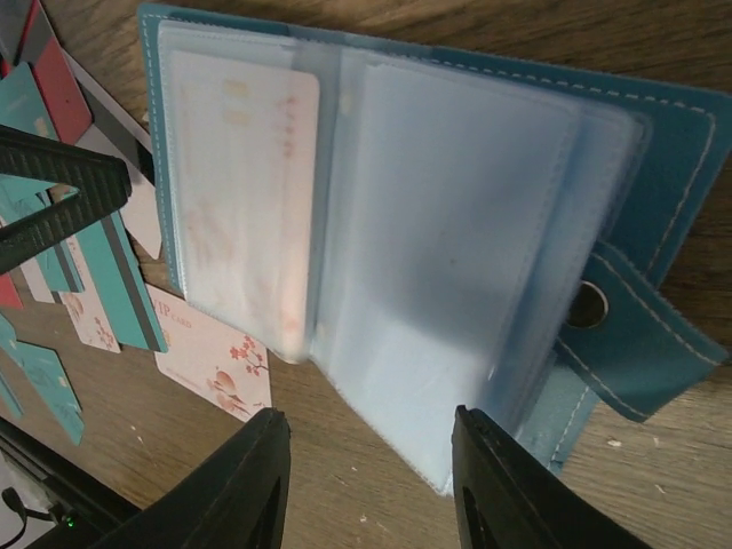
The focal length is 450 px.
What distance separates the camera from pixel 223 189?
139 millimetres

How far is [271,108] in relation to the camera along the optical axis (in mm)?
118

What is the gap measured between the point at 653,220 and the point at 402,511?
0.14 m

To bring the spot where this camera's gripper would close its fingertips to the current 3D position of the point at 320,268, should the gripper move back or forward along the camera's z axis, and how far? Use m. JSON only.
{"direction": "forward", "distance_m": 0.036}

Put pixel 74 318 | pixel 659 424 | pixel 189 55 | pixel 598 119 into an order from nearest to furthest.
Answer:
pixel 598 119 → pixel 659 424 → pixel 189 55 → pixel 74 318

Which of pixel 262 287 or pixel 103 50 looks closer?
pixel 262 287

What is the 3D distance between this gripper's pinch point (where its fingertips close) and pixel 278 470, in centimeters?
2.0

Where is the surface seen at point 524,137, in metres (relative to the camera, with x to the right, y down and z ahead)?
(0.029, -0.024, 0.079)

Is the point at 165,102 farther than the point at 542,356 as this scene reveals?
Yes

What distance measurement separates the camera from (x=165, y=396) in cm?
24.8

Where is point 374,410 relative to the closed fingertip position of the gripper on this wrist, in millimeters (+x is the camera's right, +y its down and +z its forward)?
(2, 6, 37)

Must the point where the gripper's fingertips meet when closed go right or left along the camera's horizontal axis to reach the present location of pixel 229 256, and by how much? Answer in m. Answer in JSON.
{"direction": "left", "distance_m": 0.046}

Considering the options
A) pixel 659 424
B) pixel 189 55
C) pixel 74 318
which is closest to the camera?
pixel 659 424

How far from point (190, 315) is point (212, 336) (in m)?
0.01

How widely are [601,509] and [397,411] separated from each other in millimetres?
59

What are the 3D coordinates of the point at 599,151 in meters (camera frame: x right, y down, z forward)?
(0.039, -0.020, 0.073)

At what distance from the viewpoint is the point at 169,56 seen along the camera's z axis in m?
0.13

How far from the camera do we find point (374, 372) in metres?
0.13

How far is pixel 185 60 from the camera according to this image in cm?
12.9

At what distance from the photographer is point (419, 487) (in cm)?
15.5

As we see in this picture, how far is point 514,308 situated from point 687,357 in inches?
1.18

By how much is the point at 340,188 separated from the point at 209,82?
5.1cm

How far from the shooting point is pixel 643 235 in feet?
0.27

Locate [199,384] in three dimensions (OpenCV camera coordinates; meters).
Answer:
(-0.081, 0.054, 0.219)

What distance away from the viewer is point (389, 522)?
17.1 cm

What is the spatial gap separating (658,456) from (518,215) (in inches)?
2.75

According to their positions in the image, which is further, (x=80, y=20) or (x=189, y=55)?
(x=80, y=20)
